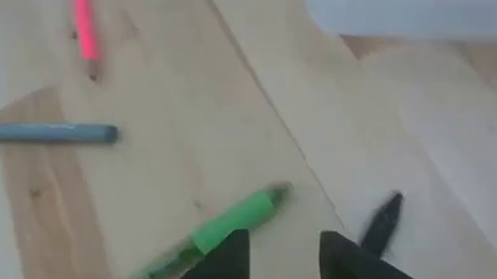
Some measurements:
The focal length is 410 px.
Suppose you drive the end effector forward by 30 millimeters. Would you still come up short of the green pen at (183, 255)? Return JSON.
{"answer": true}
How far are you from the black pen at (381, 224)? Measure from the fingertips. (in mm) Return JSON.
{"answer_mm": 62}
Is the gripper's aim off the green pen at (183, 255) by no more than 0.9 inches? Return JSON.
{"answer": false}
